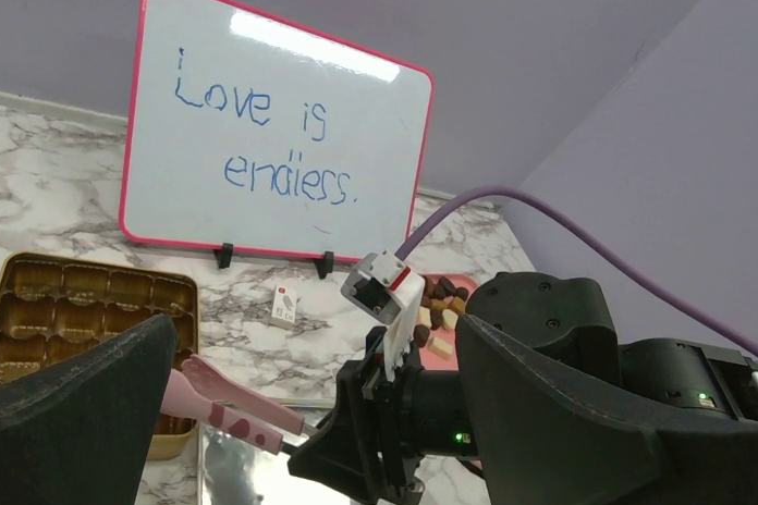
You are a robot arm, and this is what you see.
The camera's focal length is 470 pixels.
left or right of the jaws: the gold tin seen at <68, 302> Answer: left
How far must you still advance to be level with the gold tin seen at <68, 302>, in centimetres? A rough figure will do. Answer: 18 cm
